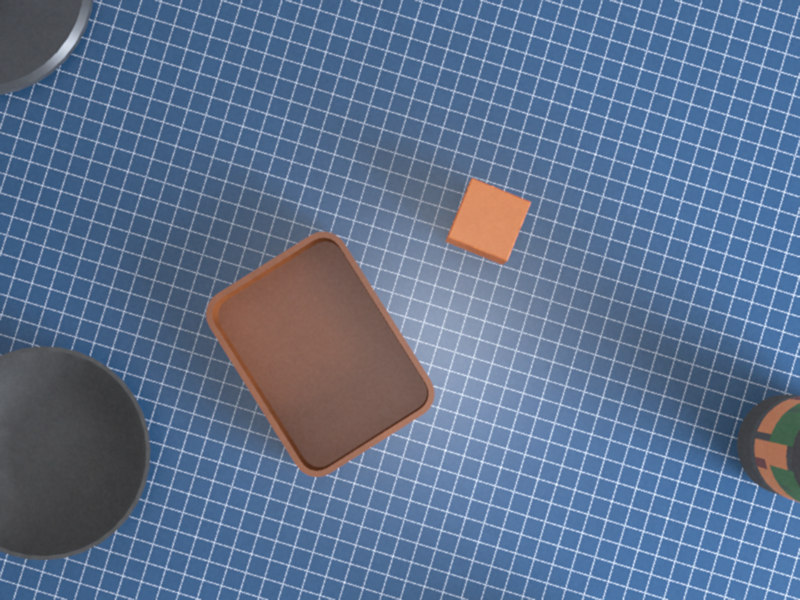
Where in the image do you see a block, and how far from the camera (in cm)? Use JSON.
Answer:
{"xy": [488, 221], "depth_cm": 107.0}

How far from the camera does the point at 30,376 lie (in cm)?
109.7

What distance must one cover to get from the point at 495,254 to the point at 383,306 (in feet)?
0.295

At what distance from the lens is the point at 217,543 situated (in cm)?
110.6

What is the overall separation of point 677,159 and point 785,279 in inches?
4.82

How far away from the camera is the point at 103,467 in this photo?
1.103 meters

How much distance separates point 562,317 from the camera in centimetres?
111.5

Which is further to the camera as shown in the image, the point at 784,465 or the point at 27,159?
the point at 27,159

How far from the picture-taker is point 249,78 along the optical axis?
1119 millimetres

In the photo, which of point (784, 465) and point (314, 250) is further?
point (314, 250)

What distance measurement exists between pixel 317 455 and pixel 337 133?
0.801 feet

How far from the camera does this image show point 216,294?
1073 millimetres

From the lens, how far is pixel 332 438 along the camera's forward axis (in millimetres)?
1107

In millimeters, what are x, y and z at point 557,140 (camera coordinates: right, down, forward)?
(120, -121, 1120)

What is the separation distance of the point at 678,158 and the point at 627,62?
0.083 meters

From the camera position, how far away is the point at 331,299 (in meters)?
1.111

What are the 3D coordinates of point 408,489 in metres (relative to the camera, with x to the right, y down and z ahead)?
(0.006, 0.143, 1.109)
